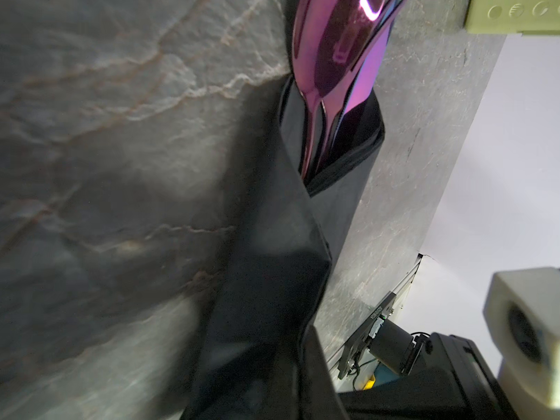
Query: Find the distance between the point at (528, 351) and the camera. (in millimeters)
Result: 75 mm
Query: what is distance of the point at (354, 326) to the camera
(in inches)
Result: 12.9 in
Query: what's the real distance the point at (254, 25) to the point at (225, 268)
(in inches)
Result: 3.5 in
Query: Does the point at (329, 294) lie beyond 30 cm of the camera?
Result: no
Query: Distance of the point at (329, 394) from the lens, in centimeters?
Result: 6.2 cm
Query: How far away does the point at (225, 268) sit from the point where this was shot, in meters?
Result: 0.110 m
